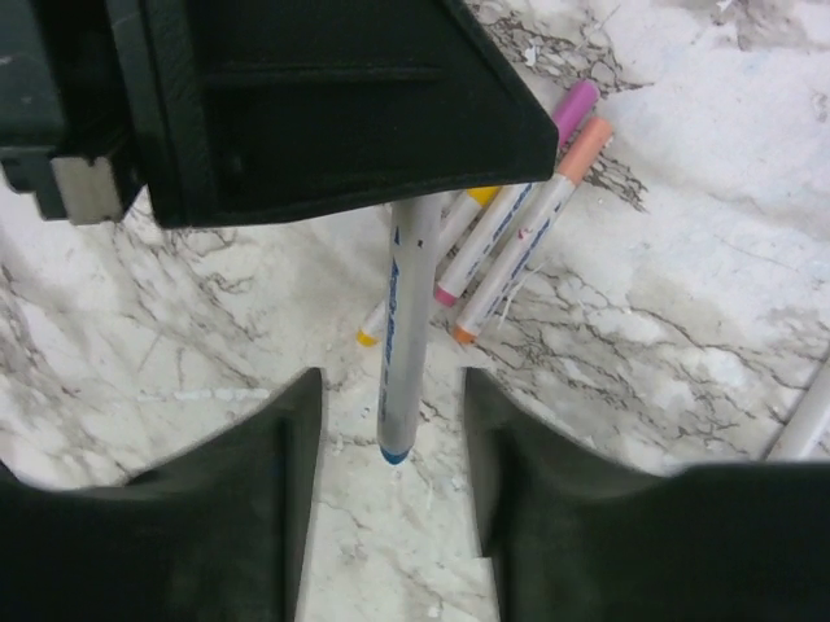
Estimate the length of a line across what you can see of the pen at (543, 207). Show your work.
Physical size ≈ 12.2 cm
Opposite edges: (456, 340), (602, 119)
Apparent size = sqrt((602 - 456)^2 + (340 - 119)^2) = 265 px
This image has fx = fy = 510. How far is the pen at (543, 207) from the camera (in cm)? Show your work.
Distance from the camera = focal length * physical size / apparent size = 510 * 12.2 / 265 = 23.5 cm
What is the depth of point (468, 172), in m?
0.113
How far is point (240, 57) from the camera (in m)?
0.085
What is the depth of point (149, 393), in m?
0.307
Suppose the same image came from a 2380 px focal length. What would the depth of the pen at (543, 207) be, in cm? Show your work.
Distance from the camera = focal length * physical size / apparent size = 2380 * 12.2 / 265 = 109.6 cm
